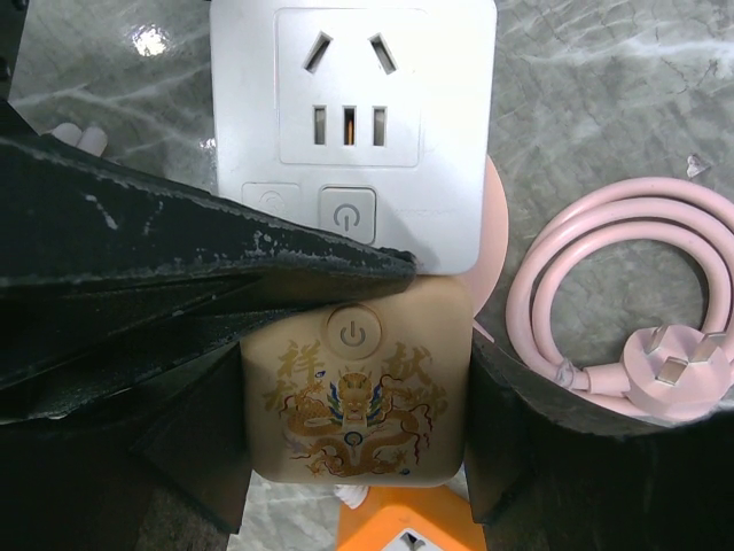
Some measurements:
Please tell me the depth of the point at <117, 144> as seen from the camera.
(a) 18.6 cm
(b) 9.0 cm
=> (a)
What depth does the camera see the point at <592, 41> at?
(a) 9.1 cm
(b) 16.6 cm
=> (b)
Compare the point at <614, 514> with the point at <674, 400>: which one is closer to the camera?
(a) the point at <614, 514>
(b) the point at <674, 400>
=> (a)
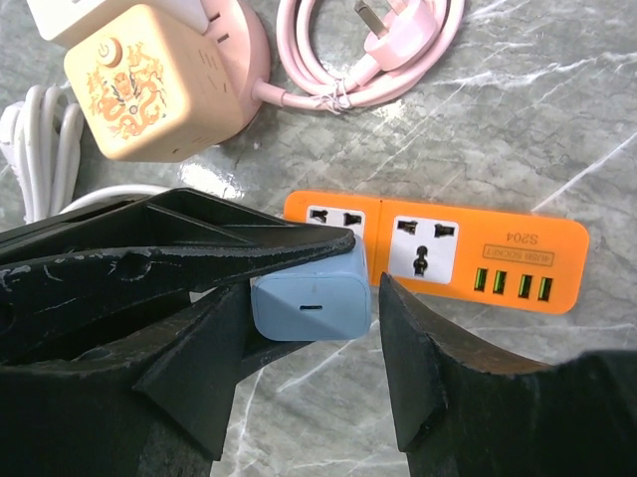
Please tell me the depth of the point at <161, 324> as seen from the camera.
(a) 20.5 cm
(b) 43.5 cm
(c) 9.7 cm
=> (c)
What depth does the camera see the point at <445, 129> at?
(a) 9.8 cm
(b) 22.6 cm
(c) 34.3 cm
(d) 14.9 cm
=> (b)
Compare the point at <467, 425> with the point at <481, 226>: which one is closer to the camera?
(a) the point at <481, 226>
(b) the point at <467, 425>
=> (b)
